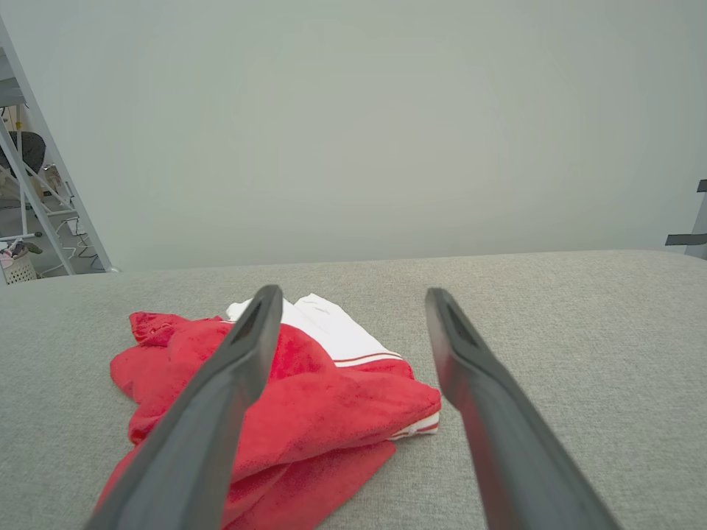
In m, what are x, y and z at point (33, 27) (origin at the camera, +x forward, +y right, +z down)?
(0.595, -0.570, -0.425)

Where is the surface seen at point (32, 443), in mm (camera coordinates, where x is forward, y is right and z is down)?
(257, -244, 136)

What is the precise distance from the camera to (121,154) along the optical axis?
0.693 metres

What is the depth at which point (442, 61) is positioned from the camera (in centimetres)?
53.8

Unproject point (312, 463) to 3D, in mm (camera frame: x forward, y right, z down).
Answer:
(201, -23, 111)

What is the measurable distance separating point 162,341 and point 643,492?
36.3 cm

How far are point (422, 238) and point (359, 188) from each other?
0.149 m

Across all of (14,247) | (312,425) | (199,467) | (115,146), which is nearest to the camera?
(199,467)

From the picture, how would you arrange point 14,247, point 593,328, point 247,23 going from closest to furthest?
1. point 593,328
2. point 247,23
3. point 14,247

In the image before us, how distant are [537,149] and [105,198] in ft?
2.769

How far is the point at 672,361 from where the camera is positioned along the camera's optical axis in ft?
0.905

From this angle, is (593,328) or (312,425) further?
(593,328)

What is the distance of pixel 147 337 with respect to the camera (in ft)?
1.086

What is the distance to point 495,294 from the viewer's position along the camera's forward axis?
377 mm

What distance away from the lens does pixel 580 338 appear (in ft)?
0.998

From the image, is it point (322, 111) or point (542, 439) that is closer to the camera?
point (542, 439)

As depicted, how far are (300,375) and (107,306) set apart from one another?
0.355 metres

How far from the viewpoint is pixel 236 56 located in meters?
0.576

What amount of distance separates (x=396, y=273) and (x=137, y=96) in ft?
1.889

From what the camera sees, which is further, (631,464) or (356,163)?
(356,163)

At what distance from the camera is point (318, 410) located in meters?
0.182

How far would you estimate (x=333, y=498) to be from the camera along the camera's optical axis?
0.196 m

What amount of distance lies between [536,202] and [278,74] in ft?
1.570
